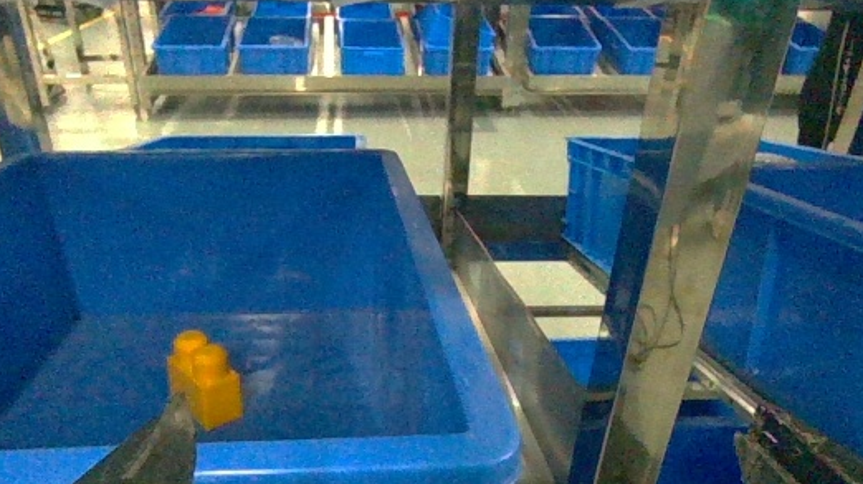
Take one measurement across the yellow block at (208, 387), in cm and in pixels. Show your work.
Actual size: about 7.8 cm
Edges: (178, 336), (230, 422)
Size in the image = sqrt((230 - 178)^2 + (422 - 336)^2) = 100 px
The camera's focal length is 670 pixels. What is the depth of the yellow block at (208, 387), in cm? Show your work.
Depth = focal length * actual size / size in the image = 670 * 7.8 / 100 = 52.3 cm
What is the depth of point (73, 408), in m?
0.535
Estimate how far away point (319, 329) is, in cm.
65.7
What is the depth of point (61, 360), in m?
0.602
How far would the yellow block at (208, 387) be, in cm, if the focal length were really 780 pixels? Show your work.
Depth = focal length * actual size / size in the image = 780 * 7.8 / 100 = 60.8 cm
